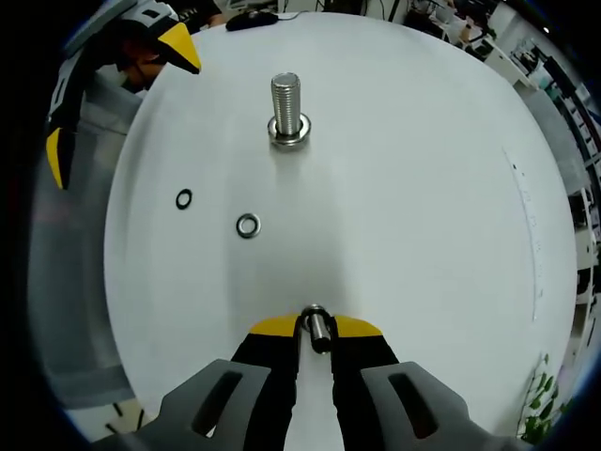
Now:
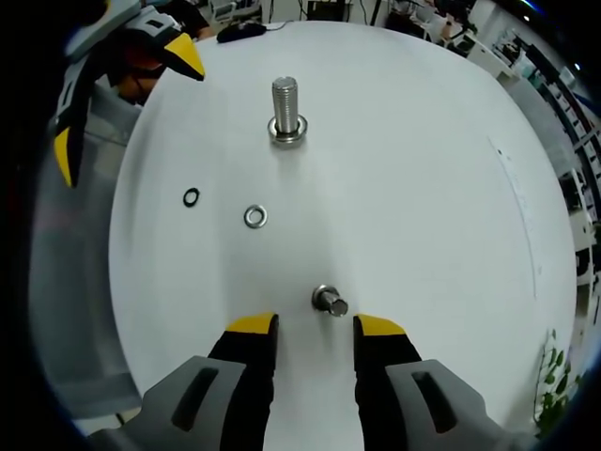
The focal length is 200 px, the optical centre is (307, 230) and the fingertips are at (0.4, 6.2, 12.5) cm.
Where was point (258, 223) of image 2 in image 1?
[251, 233]
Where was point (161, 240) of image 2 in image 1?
[153, 242]
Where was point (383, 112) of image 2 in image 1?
[396, 114]
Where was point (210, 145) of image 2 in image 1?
[208, 141]
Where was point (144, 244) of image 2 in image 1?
[137, 245]
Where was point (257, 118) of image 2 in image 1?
[259, 115]
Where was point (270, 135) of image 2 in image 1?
[270, 136]
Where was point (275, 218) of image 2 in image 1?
[270, 228]
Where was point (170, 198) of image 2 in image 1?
[165, 198]
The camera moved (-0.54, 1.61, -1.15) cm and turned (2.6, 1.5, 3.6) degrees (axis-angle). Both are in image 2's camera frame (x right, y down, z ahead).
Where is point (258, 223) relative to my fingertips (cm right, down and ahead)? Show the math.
Same point in image 1: (251, 233)
Lens distortion: small
Without the rotation = (251, 233) rotated by (-2.6, -1.5, -3.6) degrees = (246, 246)
Disparity in y = 246 - 223 = 23 px
Pixels from centre = 246 - 230 = 16 px
Depth = (focal length × move down - pixels from centre × move ahead) / disparity = (200 × 1.61 - 16 × (-1.15)) / 23 = (322 - (-18.4)) / 23 = 340.4 / 23 = 14.8 cm
Right of the camera = (x - centre x) × depth / focal length = (258 - 307) × 14.8 / 200 = -3.6 cm
Down from the camera = (y - centre y) × depth / focal length = (223 - 230) × 14.8 / 200 = -0.5 cm
From the fingertips = (right, down, depth) - fingertips = (-3.6, -0.5, 14.8) - (0.4, 6.2, 12.5) = (-4.0, -6.7, 2.3) cm
Between the fingers? no
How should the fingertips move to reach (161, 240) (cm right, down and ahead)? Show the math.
Same point in image 1: (153, 242)
Lens distortion: too large to triangulate
Depth by eye ≈ 14.8 cm
Right of the camera ≈ -13.5 cm
Down from the camera ≈ 0.9 cm
From the fingertips = (right, down, depth) - fingertips = (-13.5, 0.9, 14.8) - (0.4, 6.2, 12.5) = (-13.9, -5.3, 2.3) cm
Between the fingers? no
